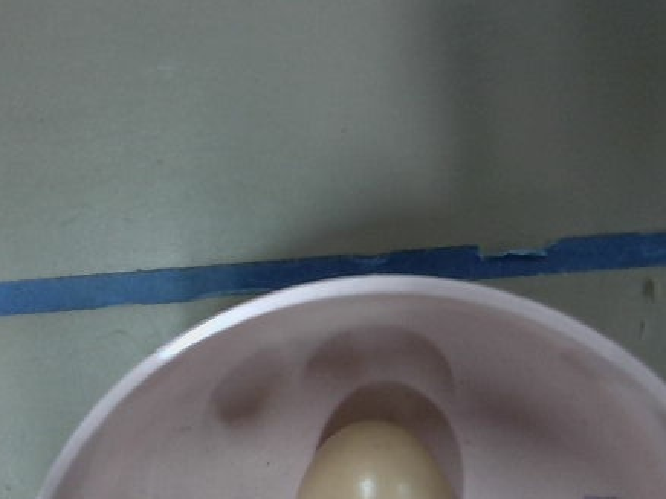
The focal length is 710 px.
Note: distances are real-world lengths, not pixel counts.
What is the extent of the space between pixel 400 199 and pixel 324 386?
0.056m

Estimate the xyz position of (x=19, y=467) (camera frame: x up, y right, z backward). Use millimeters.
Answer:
(-65, -94, -207)

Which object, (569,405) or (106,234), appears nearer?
(569,405)

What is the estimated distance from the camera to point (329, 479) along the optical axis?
0.582ft

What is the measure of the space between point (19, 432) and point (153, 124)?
0.327 ft

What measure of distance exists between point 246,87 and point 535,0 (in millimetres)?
81

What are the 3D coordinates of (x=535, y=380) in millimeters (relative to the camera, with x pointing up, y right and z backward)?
(-32, 50, -175)

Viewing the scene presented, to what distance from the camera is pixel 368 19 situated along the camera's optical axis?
0.630 feet

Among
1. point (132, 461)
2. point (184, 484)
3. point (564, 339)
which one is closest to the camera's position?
point (564, 339)

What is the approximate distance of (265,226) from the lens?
198 millimetres

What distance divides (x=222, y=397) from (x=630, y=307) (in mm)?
116

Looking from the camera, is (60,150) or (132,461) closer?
(132,461)

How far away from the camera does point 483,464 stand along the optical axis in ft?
0.649

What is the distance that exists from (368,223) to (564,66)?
6.7cm

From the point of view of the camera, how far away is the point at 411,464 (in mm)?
177

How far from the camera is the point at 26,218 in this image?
0.651 feet

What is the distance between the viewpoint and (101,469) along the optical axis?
0.499 ft

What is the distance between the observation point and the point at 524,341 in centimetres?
16.6

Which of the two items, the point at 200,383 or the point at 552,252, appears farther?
the point at 552,252

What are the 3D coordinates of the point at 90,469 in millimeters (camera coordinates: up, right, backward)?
(-47, -51, -147)

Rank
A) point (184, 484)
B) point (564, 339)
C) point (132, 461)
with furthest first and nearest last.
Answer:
point (184, 484)
point (132, 461)
point (564, 339)

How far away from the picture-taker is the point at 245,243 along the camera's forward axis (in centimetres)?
19.9
